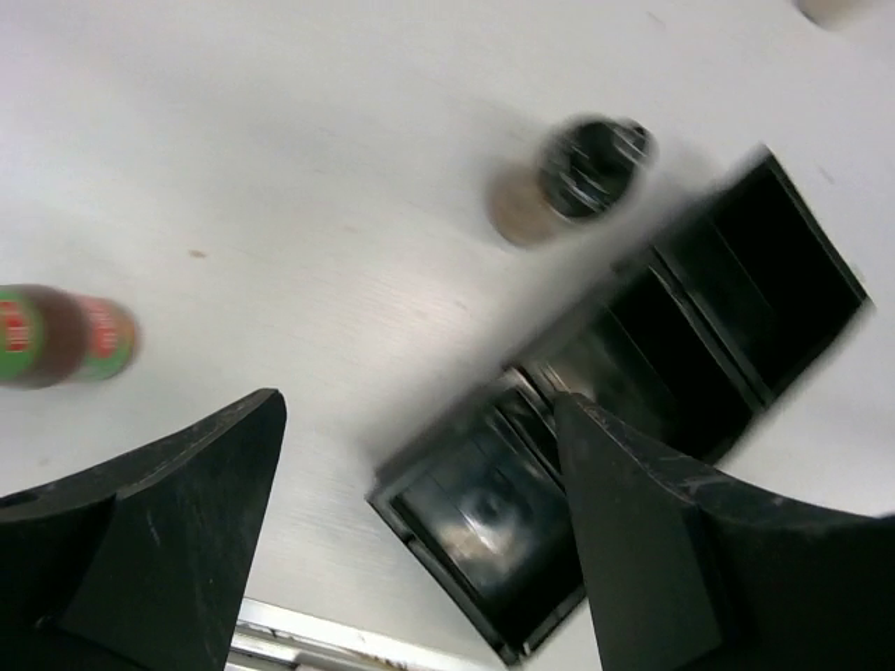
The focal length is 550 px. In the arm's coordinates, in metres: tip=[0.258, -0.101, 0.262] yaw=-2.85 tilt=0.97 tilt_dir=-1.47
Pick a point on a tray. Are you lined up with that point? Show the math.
Tray: at (657, 365)
Going straight down, the gripper lands at: (340, 382)
Offset right in the image ≈ 0.244 m
Offset up in the image ≈ 0.014 m
Image right, in the arm's axes = (cos(yaw), sin(yaw)) = (cos(-2.85), sin(-2.85)) = (-0.958, -0.287)
Image up, in the arm's axes = (-sin(yaw), cos(yaw)) = (0.287, -0.958)
Move = offset right × image right + offset up × image up = 0.244 × (-0.958, -0.287) + 0.014 × (0.287, -0.958) = (-0.230, -0.083) m
Goal = tip + move = (0.258, -0.101) + (-0.230, -0.083) = (0.028, -0.184) m
Distance to move = √((-0.230)² + (-0.083)²) = 0.245 m
Lined up (within 0.02 m)? 0.245 ≥ 0.02, so no
